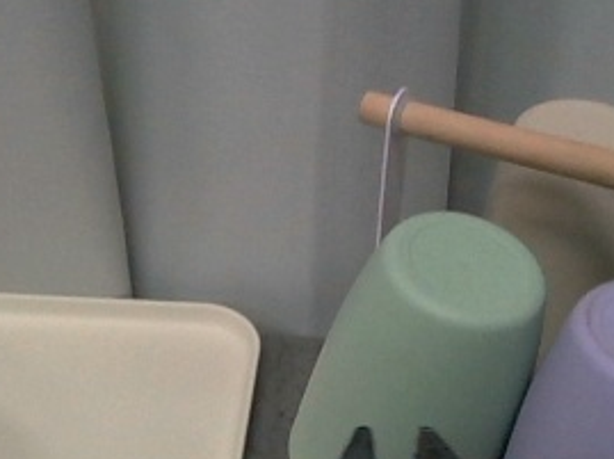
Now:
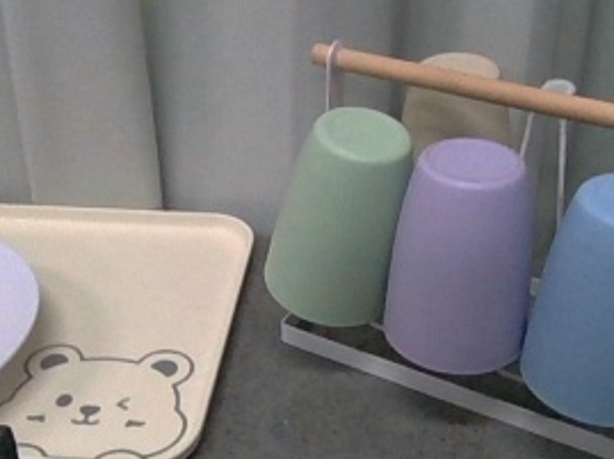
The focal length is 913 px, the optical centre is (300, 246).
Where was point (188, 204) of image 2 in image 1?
[166, 287]
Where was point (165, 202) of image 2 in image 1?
[133, 281]
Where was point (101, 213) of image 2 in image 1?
[45, 301]
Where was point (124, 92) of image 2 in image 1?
[71, 143]
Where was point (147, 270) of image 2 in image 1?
[108, 397]
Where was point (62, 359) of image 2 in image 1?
out of view
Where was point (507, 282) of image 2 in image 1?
out of view
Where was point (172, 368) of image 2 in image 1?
out of view
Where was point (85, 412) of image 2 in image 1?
out of view
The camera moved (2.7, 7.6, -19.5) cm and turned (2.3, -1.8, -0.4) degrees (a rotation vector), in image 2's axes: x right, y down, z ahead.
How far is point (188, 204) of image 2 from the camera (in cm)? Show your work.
In image 1: (166, 287)
Lens distortion: small
Without the rotation = (166, 287) rotated by (-2.3, 1.8, 0.4) degrees = (194, 323)
Shift in y = 323 - 204 = 119 px
Pixels from centre = 323 - 246 = 77 px
Depth = (focal length * move down - pixels from centre * move ahead) / shift = (913 * 7.6 - 77 * (-19.5)) / 119 = (6938.8 - (-1501.5)) / 119 = 8440.3 / 119 = 70.9 cm
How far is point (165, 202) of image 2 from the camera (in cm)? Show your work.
In image 1: (133, 281)
Lens distortion: small
Without the rotation = (133, 281) rotated by (-2.3, 1.8, 0.4) degrees = (162, 316)
Shift in y = 316 - 202 = 114 px
Pixels from centre = 316 - 246 = 70 px
Depth = (focal length * move down - pixels from centre * move ahead) / shift = (913 * 7.6 - 70 * (-19.5)) / 114 = (6938.8 - (-1365)) / 114 = 8303.8 / 114 = 72.8 cm
